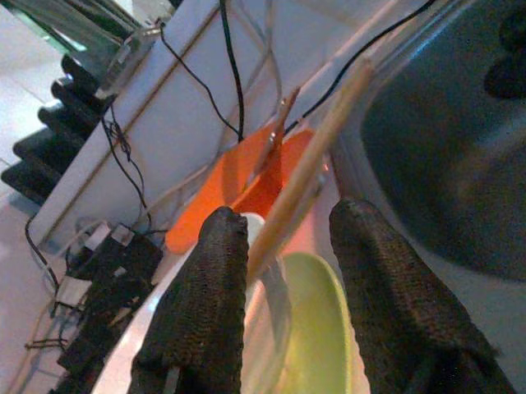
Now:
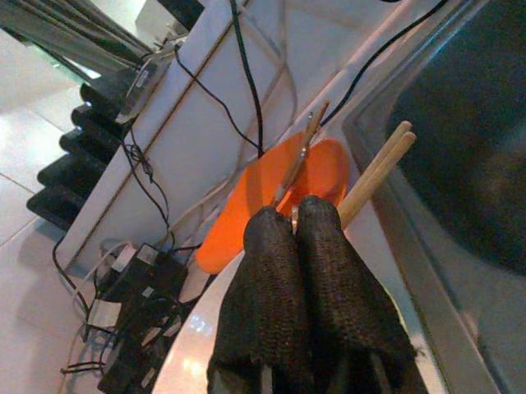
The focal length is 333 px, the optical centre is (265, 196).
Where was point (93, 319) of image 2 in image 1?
[61, 296]
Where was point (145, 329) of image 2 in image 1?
[113, 309]
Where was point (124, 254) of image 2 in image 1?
[98, 232]
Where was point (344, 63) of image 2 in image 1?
[331, 56]
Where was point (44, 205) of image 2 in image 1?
[20, 178]
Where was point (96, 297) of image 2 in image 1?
[67, 274]
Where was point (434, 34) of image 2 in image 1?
[419, 33]
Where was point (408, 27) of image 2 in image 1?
[396, 24]
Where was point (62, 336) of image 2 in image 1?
[29, 311]
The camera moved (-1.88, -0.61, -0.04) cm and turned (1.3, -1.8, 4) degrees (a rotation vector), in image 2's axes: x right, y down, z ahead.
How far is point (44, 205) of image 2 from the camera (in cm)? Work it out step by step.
Same point in image 1: (20, 178)
Lens distortion: small
Corrected for the turn = (20, 178) rotated by (-1.3, 1.8, -4) degrees = (35, 202)
Shift in x = 35 - 44 = -9 px, too small to triangulate
Depth by eye: about 68.2 cm
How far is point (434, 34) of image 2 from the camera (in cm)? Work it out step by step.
Same point in image 1: (419, 33)
Lens distortion: small
Corrected for the turn = (419, 33) rotated by (-1.3, 1.8, -4) degrees = (418, 29)
Shift in x = 418 - 434 = -16 px
Pixels from centre = 418 - 265 = 153 px
Depth = (focal length * move right - pixels from centre * move ahead) / shift = (333 * (-1.88) - 153 * (-0.04)) / (-16) = (-626.04 - (-6.12)) / (-16) = -619.92 / (-16) = 38.7 cm
